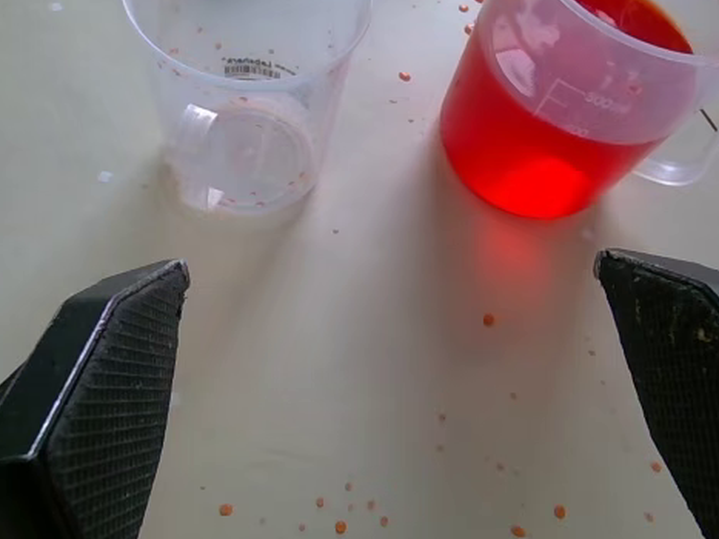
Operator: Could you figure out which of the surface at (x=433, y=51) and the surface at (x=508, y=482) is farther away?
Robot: surface at (x=433, y=51)
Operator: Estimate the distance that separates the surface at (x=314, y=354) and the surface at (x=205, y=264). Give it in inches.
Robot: 2.1
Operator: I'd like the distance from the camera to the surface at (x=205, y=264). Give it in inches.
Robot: 9.1
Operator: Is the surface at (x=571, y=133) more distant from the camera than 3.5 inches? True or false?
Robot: True
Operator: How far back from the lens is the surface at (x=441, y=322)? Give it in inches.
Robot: 9.4
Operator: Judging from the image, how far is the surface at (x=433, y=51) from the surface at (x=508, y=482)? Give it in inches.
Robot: 7.7
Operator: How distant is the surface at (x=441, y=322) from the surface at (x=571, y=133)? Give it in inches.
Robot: 3.3
